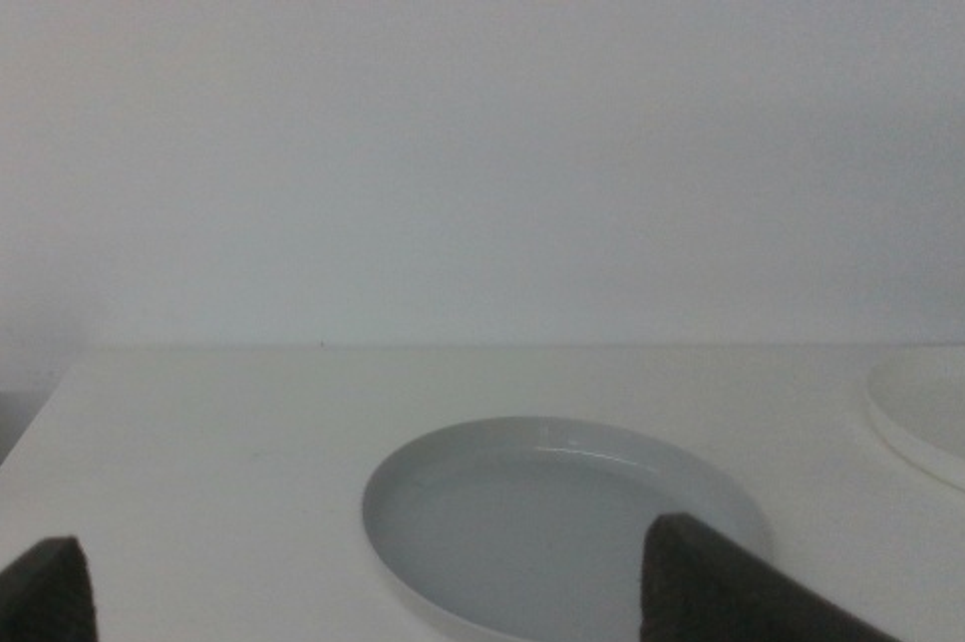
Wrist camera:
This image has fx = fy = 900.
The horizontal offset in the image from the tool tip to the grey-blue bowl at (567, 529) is 10.1 centimetres to the right.
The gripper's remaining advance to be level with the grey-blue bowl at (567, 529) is 26.8 centimetres.
